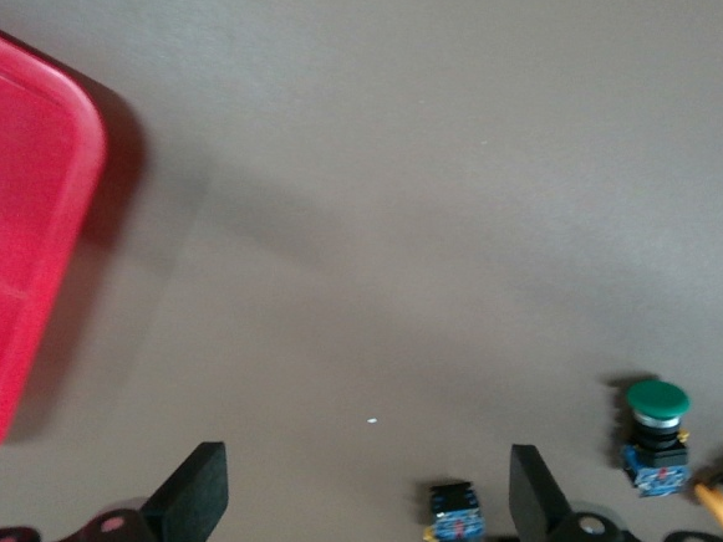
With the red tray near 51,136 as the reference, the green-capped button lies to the right in the picture.
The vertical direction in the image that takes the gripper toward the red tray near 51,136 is up.
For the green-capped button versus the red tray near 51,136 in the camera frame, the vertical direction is down.
